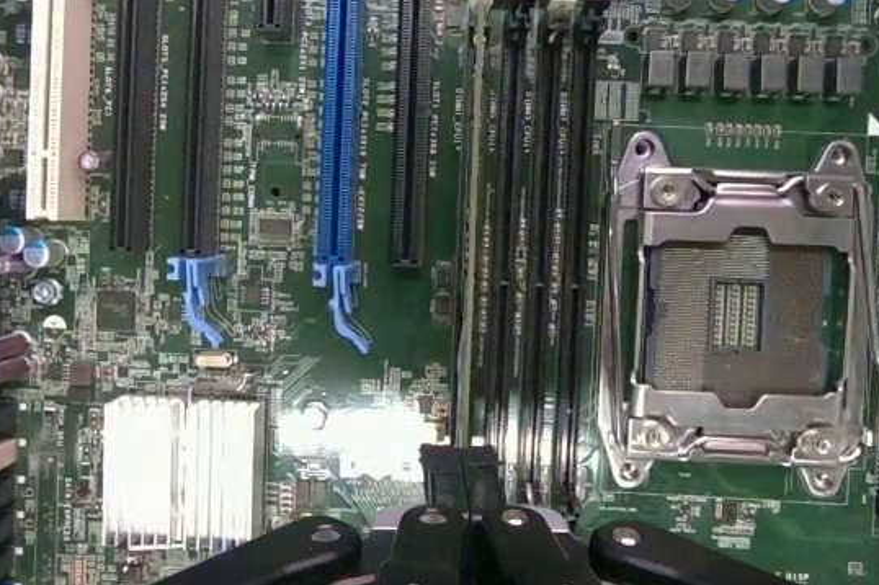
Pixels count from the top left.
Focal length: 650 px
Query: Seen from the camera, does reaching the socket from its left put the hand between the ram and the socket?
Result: yes
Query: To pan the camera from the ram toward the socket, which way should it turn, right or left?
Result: right
